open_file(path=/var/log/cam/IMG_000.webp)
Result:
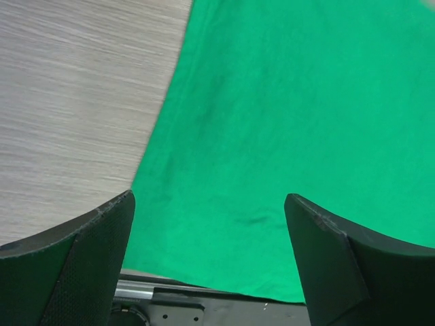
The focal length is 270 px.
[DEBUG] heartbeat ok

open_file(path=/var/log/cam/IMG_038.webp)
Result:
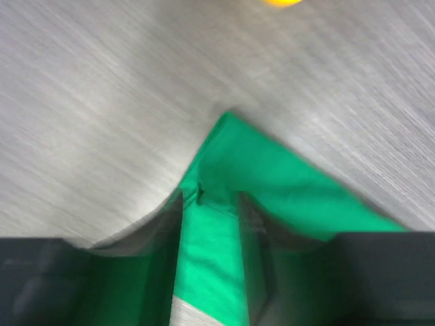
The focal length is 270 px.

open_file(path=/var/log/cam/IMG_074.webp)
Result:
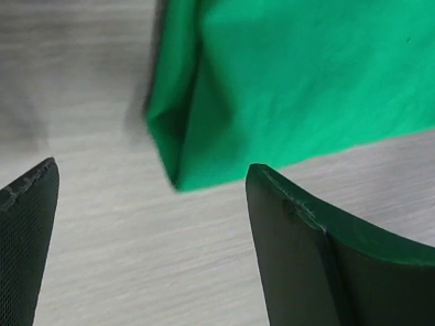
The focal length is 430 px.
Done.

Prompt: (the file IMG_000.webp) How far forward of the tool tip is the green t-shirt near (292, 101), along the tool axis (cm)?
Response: 18.5

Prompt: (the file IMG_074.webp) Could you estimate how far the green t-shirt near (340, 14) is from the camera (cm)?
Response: 16.6

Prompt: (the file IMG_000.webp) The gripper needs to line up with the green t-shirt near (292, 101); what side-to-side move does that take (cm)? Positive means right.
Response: +9.6

